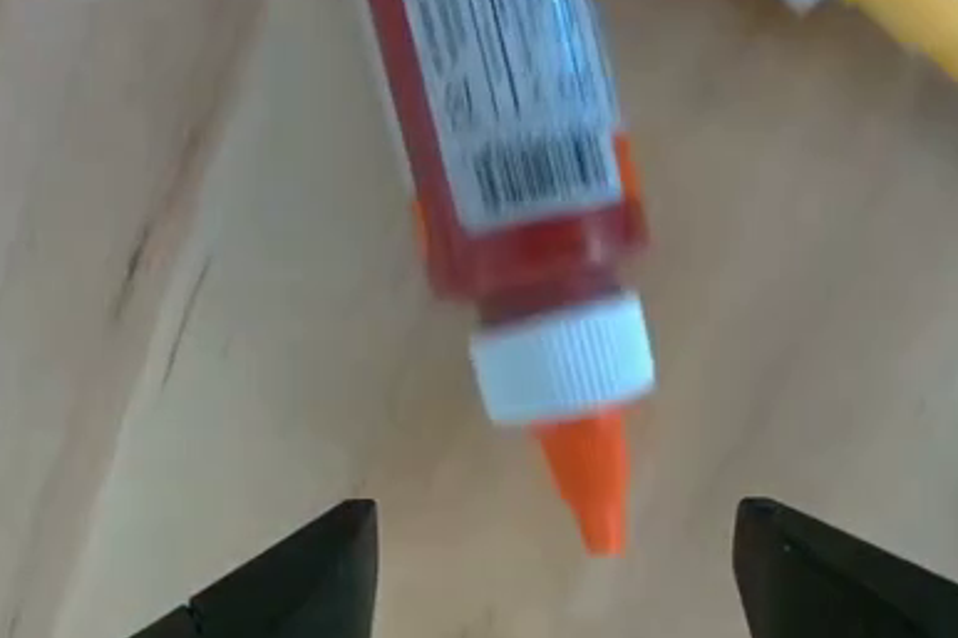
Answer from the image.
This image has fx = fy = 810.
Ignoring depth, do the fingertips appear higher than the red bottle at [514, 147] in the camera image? Nope
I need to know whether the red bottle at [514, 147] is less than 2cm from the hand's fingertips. Nope
